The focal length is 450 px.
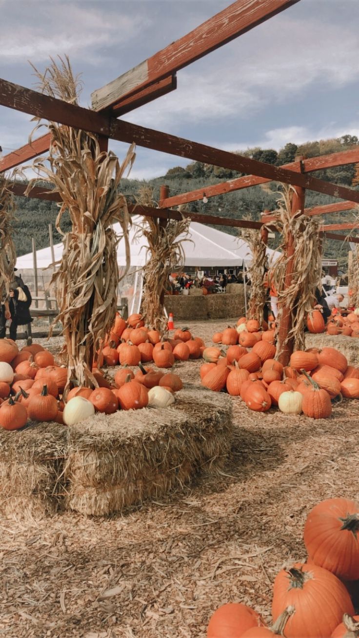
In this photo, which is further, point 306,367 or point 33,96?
point 306,367

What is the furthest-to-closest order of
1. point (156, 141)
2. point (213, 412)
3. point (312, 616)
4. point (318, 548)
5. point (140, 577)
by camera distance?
1. point (156, 141)
2. point (213, 412)
3. point (140, 577)
4. point (318, 548)
5. point (312, 616)

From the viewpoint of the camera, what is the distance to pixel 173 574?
1958 millimetres

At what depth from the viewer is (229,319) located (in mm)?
14250

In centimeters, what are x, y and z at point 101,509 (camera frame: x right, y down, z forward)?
(-43, 106, 248)

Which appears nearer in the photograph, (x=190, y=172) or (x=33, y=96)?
(x=33, y=96)

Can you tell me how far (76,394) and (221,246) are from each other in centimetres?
1245

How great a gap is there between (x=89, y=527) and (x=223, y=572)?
800 mm

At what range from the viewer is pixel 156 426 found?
2646 mm

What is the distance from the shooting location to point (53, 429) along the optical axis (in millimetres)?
2625

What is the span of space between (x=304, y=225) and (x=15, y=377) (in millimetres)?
3681

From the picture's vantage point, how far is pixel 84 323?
3.20 metres

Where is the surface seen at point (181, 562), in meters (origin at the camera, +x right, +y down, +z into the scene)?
(0.01, 1.12, 2.06)

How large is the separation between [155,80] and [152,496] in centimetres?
260

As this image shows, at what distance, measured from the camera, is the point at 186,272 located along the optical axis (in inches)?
794

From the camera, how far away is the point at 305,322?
5.42 meters

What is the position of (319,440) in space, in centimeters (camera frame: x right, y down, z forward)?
(116, 100, 370)

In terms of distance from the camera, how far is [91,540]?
227 cm

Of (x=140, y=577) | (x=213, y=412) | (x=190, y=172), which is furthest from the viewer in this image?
(x=190, y=172)

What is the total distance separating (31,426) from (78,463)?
0.48m

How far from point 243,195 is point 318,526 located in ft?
142

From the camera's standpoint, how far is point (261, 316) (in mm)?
9430

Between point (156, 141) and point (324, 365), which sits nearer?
point (156, 141)
